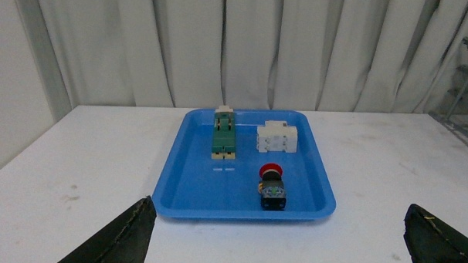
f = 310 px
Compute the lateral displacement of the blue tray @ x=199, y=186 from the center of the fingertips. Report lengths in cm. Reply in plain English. The left-right offset of the blue tray with respect to the end effector is 8.6 centimetres to the left.
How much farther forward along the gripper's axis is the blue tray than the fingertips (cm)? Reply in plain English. To be level with the blue tray, the gripper must still advance 32.1 centimetres.
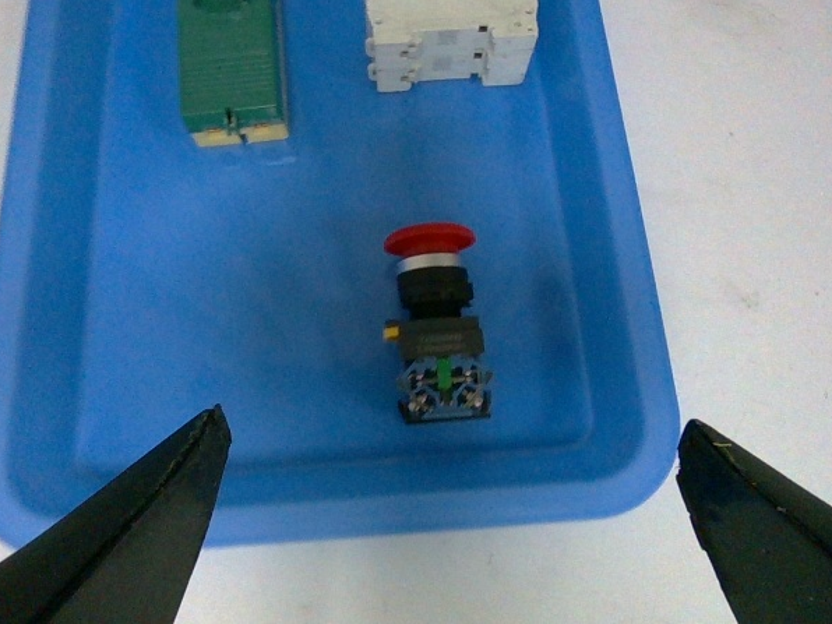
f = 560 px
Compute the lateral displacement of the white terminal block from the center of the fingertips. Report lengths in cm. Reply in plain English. The left-right offset of the white terminal block with respect to the end effector is 1.5 centimetres to the right.
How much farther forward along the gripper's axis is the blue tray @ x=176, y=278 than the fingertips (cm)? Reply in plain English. To be level with the blue tray, the gripper must still advance 14.4 centimetres.
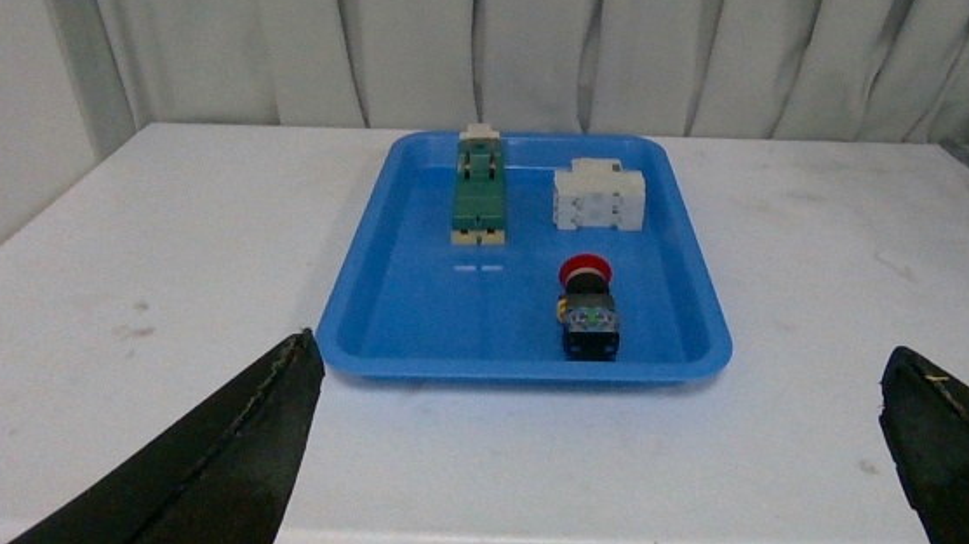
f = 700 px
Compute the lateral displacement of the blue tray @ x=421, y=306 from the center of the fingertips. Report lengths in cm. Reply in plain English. The left-right offset of the blue tray with respect to the end effector is 8.6 centimetres to the left.
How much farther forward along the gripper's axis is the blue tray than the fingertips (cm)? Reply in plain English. To be level with the blue tray, the gripper must still advance 32.1 centimetres.
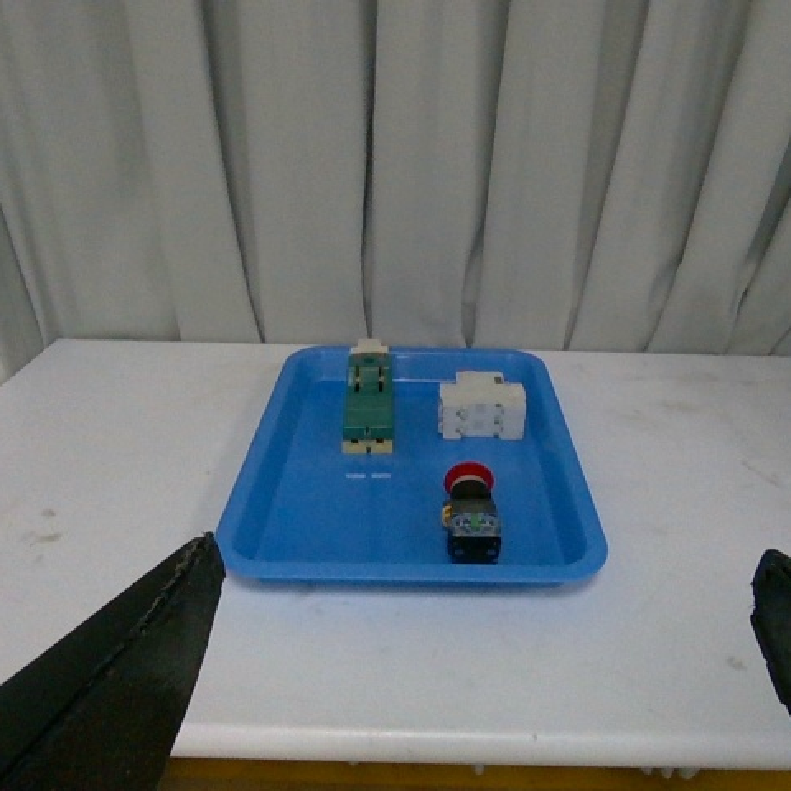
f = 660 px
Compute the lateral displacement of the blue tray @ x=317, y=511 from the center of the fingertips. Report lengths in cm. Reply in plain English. The left-right offset of the blue tray with respect to the end effector is 8.6 centimetres to the left.
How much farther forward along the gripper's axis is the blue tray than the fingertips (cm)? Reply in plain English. To be level with the blue tray, the gripper must still advance 32.1 centimetres.
